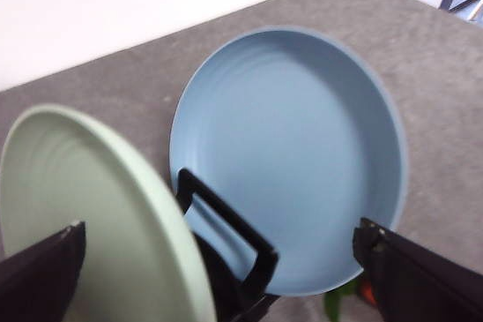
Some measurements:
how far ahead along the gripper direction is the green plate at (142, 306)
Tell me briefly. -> That'd be 2.2 in.
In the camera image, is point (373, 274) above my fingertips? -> No.
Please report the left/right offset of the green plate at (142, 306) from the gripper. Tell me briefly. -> Close to 1.7 in left.
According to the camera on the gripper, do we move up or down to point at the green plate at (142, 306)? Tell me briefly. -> Nudge it down.
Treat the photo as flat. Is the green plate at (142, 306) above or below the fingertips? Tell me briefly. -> The green plate at (142, 306) appears below the fingertips in the photo.
